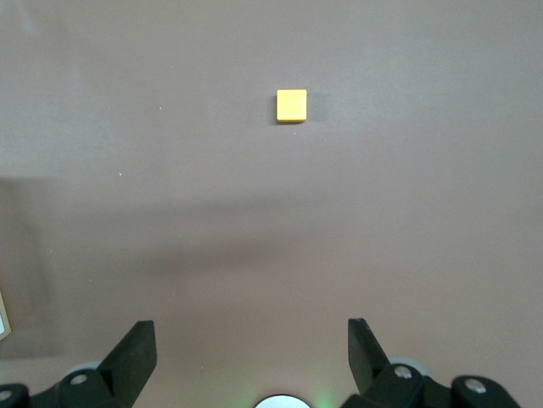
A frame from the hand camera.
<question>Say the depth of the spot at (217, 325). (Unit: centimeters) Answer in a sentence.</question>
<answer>From where the picture was taken, the spot at (217, 325) is about 68.8 centimeters away.</answer>
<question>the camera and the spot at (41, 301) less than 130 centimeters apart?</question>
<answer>Yep.</answer>
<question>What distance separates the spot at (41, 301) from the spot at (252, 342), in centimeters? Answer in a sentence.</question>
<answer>As the crow flies, the spot at (41, 301) to the spot at (252, 342) is 46.4 centimeters.</answer>
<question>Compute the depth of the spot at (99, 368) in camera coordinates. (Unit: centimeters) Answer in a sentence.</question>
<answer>The distance from the camera to the spot at (99, 368) is 11.2 centimeters.</answer>
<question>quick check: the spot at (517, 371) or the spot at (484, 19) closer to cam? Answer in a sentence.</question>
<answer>Checking the spot at (517, 371) against the spot at (484, 19), the one with less depth is the spot at (484, 19).</answer>
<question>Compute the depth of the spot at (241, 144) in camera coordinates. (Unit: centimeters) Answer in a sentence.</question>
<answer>The camera is separated from the spot at (241, 144) by 61.6 centimeters.</answer>
